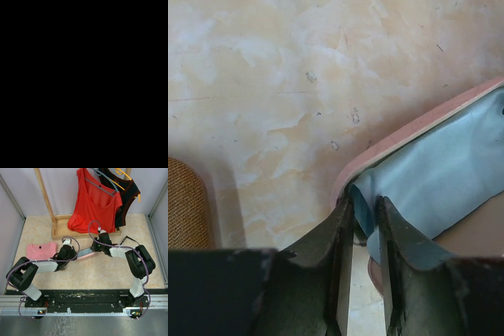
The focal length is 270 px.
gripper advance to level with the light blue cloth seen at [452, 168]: 4 centimetres
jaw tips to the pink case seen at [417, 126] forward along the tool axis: 4 centimetres
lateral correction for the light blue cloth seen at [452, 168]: right
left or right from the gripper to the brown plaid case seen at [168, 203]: left
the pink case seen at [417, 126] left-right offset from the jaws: right 3 centimetres
